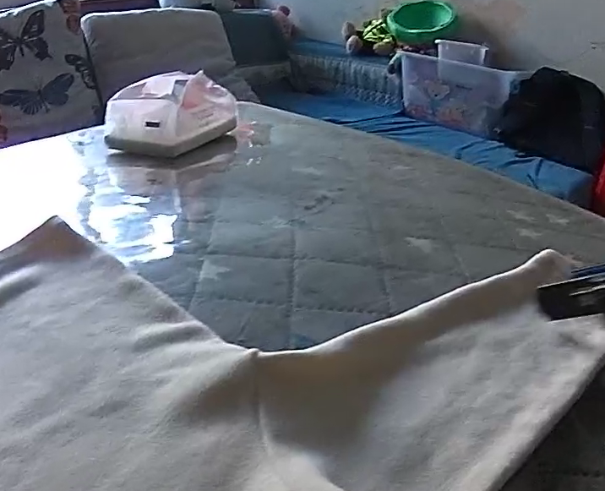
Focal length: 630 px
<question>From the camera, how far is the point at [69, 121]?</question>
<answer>1871 mm</answer>
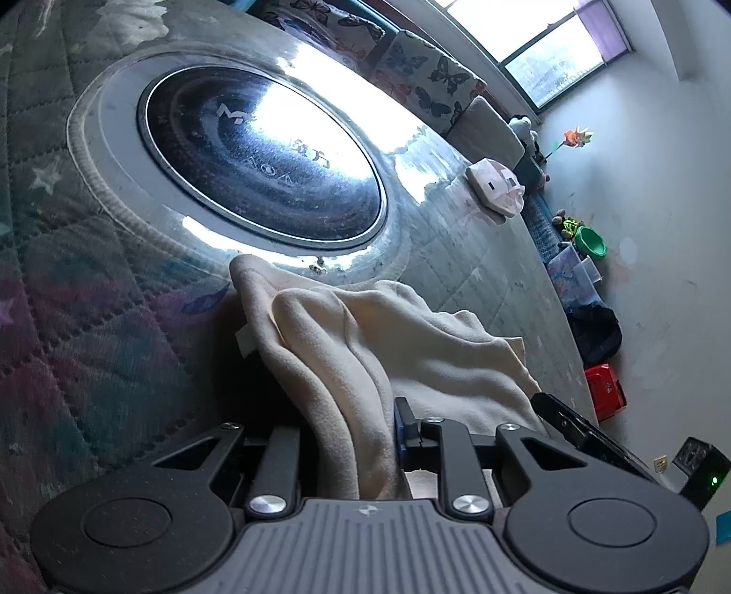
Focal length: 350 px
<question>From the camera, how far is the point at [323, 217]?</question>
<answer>242 mm</answer>
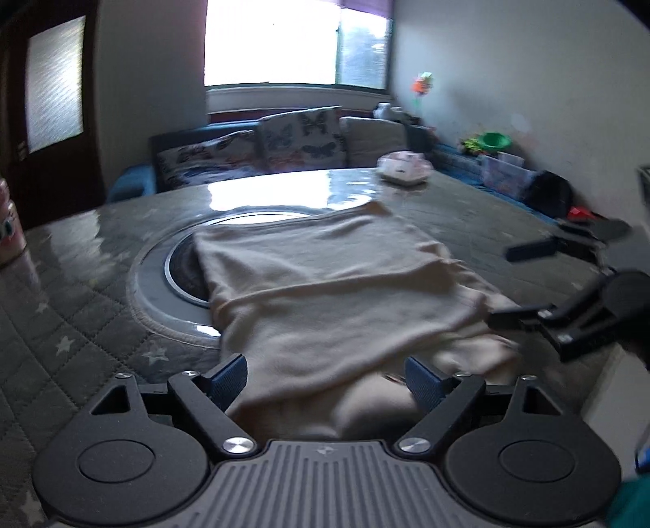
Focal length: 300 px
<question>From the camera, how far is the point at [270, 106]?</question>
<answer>2336 mm</answer>
